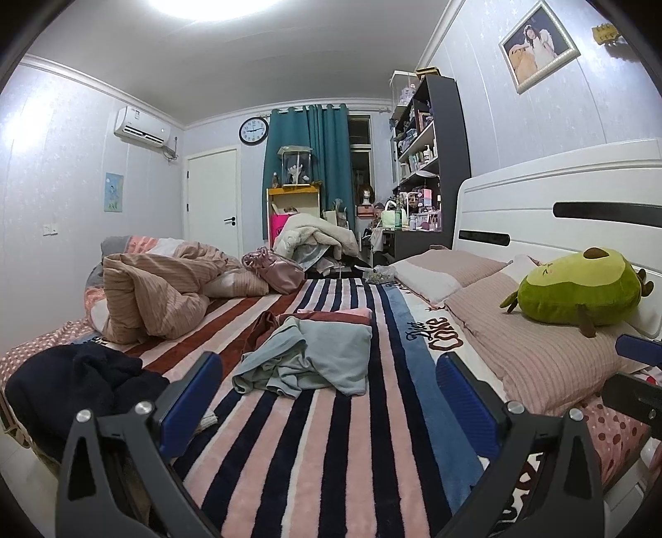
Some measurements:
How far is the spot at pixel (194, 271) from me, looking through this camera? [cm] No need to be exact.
86cm
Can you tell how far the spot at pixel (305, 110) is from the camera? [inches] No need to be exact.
109in
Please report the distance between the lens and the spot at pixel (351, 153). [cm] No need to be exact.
301cm
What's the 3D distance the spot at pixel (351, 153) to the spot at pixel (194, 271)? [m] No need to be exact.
2.80m
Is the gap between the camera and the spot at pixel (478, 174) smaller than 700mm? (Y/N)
N
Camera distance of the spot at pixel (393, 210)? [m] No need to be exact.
2.16m
